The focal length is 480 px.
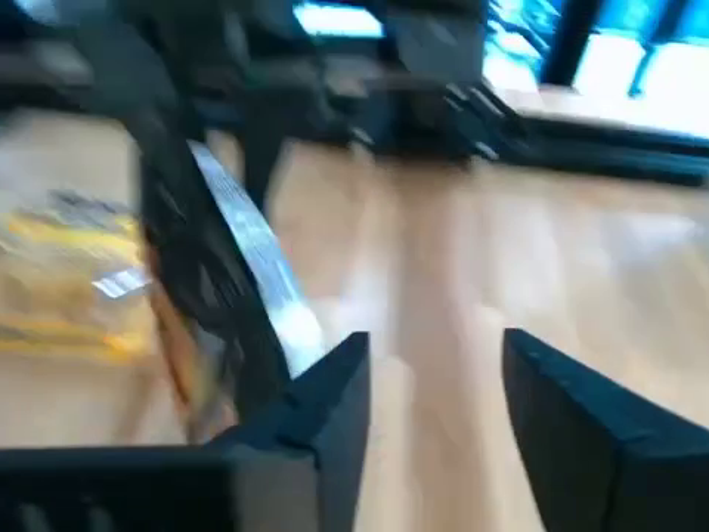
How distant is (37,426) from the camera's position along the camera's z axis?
0.250 meters

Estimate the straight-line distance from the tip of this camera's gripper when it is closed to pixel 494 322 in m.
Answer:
0.209

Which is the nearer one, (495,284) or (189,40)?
(189,40)

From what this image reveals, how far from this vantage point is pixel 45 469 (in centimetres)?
3.7

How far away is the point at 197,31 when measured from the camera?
5.90 inches

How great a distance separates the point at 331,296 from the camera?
0.317 m

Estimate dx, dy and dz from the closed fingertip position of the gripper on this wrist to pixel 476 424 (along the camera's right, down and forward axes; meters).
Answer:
(0.046, 0.067, 0.146)

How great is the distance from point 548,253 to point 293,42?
263mm

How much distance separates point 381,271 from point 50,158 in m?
0.295

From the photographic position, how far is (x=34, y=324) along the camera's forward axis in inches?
10.26

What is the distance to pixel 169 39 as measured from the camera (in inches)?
5.90

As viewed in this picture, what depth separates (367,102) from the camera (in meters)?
0.435

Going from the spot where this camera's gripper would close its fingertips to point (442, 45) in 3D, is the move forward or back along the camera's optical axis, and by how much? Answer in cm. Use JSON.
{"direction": "forward", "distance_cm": 4.8}

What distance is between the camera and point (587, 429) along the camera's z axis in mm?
65

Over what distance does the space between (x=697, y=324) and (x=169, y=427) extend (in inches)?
13.21

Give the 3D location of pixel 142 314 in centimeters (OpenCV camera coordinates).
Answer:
(-11.6, 2.6, 27.3)

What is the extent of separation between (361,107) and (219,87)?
296 mm

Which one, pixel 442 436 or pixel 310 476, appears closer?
pixel 310 476

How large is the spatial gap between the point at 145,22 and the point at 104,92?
25 mm

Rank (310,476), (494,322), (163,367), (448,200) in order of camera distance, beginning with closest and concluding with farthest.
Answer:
(310,476), (163,367), (494,322), (448,200)

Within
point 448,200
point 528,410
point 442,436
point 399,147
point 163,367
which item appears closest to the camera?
point 528,410

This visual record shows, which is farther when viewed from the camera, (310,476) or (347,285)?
(347,285)

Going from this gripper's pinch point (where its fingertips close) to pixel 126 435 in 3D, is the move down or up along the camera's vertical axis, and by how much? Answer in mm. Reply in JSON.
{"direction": "down", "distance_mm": 66}

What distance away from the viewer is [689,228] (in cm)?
38.0

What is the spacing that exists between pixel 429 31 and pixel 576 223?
11.00 inches

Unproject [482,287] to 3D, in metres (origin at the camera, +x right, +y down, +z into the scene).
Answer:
(0.089, 0.015, 0.326)

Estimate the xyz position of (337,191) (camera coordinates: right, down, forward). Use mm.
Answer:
(-13, -62, 398)
